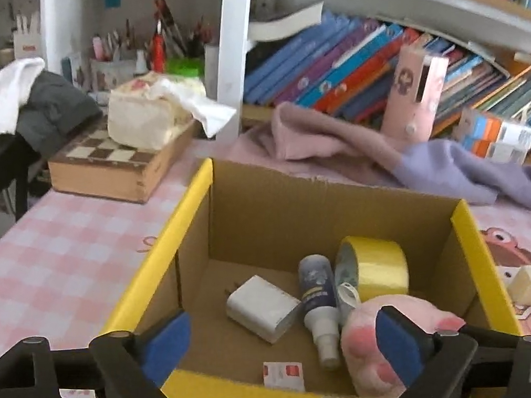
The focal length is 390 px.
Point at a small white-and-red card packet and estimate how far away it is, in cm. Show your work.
Position in the image: (283, 376)
Opposite edges: (262, 377), (303, 377)
Size in the image = 303 - 262 = 41 px
True size ≈ 3.1 cm
Depth = focal length · true size / size in the image = 390 · 3.1 / 41 = 29.5 cm
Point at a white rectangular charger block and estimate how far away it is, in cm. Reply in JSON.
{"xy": [262, 315], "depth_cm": 31.4}
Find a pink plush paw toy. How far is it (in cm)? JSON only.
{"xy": [363, 341], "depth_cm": 23.5}
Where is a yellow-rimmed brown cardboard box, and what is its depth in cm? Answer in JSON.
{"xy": [462, 220], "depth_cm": 31.6}
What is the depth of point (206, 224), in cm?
35.4
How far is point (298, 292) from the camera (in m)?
0.37
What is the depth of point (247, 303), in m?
0.32
